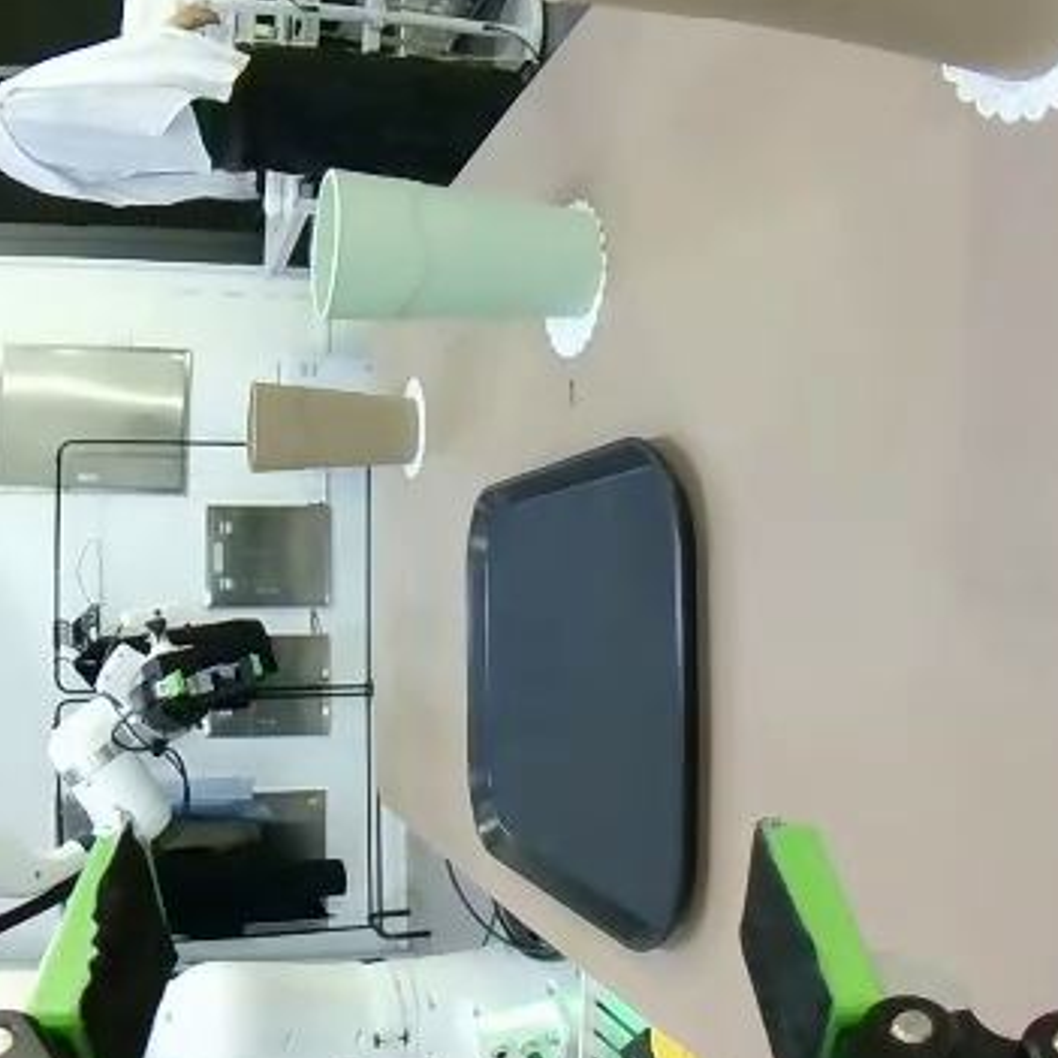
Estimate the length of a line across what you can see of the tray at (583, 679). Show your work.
Physical size: about 26.3 cm
Opposite edges: (586, 453), (586, 920)
Apparent size = 920 - 453 = 467 px
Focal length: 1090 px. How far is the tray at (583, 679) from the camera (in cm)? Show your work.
Distance from the camera = focal length * physical size / apparent size = 1090 * 26.3 / 467 = 61.4 cm
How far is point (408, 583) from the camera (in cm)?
106.7
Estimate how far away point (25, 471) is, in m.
4.175
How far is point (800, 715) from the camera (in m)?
0.424
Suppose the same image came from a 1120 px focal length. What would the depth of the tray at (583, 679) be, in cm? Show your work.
Distance from the camera = focal length * physical size / apparent size = 1120 * 26.3 / 467 = 63.1 cm
